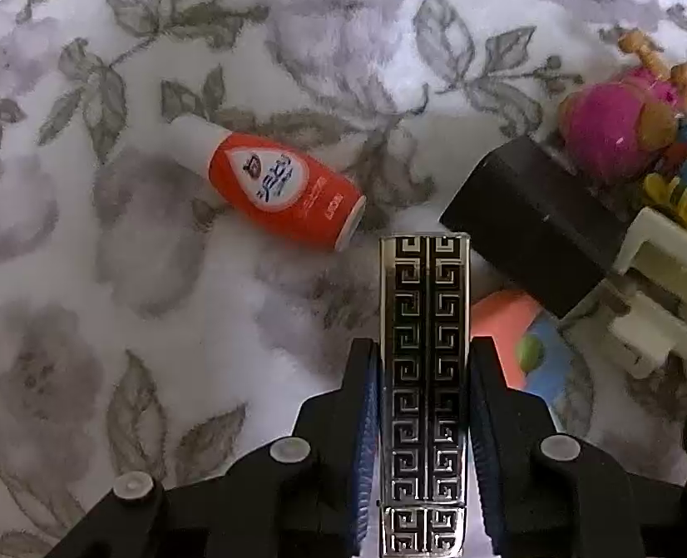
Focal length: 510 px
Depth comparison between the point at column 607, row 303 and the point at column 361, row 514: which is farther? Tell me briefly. Farther: the point at column 607, row 303
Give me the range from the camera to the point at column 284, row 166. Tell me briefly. Roughly 16.2 centimeters from the viewpoint.
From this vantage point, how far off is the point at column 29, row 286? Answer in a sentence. The depth is 17.2 centimeters.
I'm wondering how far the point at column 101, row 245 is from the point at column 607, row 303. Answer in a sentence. My estimate is 18.1 centimeters.
